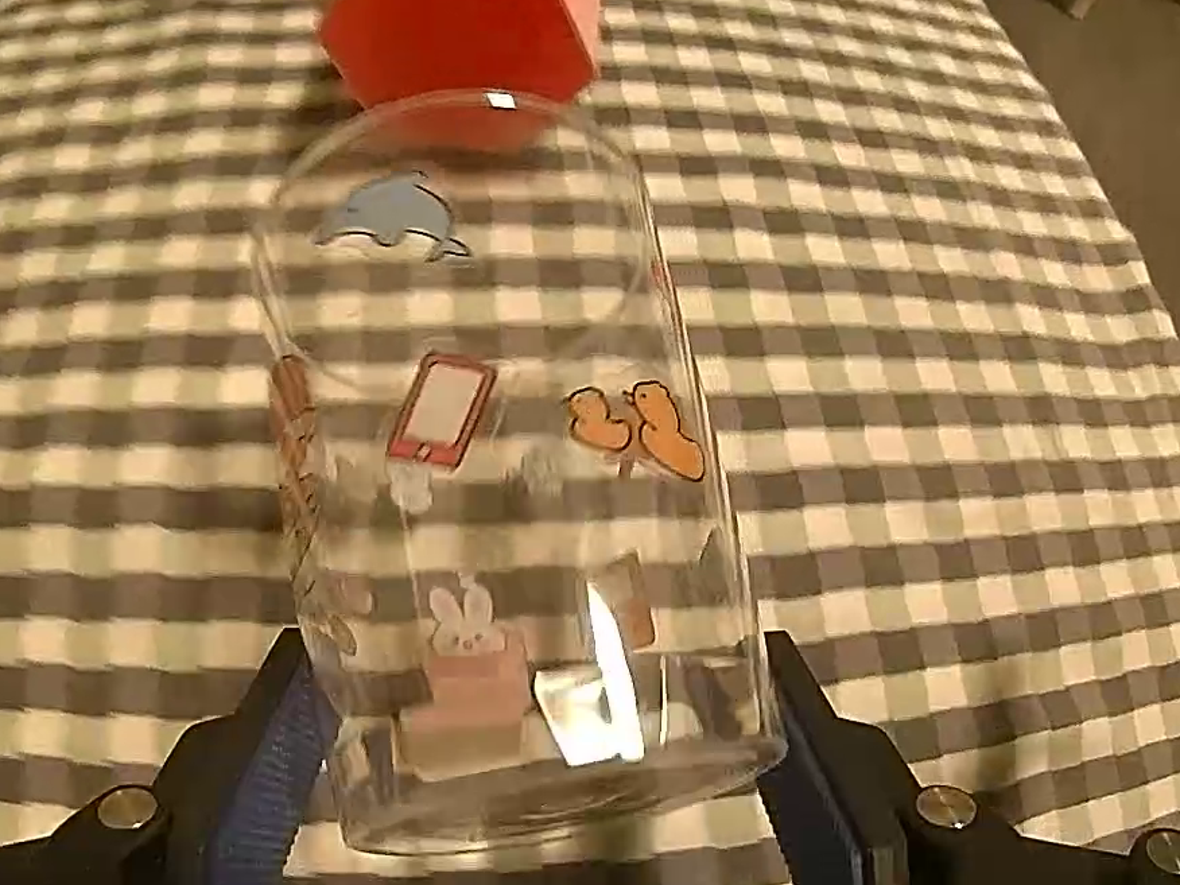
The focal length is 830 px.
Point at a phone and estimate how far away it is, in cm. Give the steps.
Pixel: (446, 398)
Edge pixels: (420, 461), (463, 358)
Span in pixels = √((463 − 420)² + (461 − 358)²) = 112 px
Physical span ≈ 1.3 cm
Distance from the camera = focal length × physical span / span in pixels = 830 × 1.3 / 112 = 9.6 cm
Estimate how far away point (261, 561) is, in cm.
15.5
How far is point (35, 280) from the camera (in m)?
0.18
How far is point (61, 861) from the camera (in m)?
0.06
